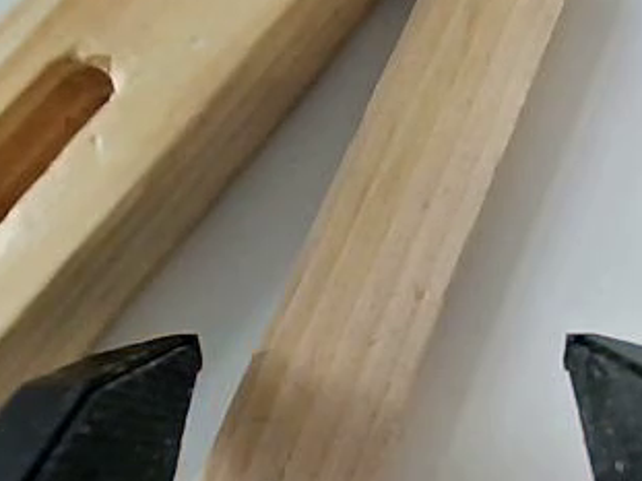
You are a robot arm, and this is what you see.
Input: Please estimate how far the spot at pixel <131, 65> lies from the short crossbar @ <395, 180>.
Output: Around 1.7 inches.
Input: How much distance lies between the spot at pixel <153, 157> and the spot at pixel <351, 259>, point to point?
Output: Estimated: 1.3 inches.
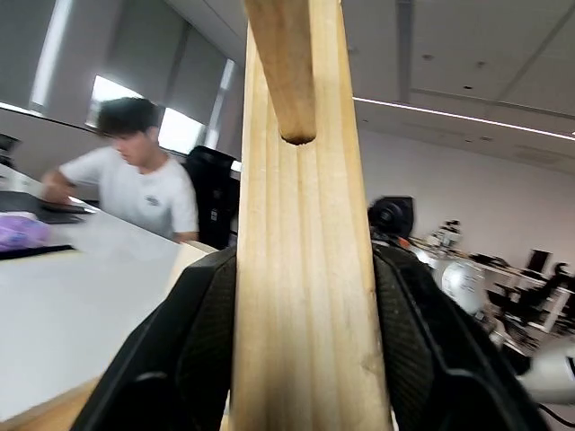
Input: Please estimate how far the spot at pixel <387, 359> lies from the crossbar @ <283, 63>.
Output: Around 3.0 inches.
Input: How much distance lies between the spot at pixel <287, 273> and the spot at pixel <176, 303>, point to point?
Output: Estimated: 1.2 inches.
